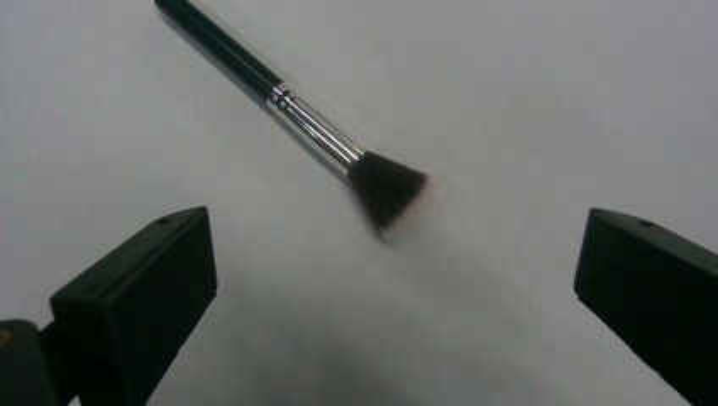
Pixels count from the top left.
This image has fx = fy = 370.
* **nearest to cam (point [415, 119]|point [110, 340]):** point [110, 340]
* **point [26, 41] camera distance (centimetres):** 16.8
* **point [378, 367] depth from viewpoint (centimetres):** 14.3
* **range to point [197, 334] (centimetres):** 14.7
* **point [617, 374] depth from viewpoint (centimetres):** 14.0
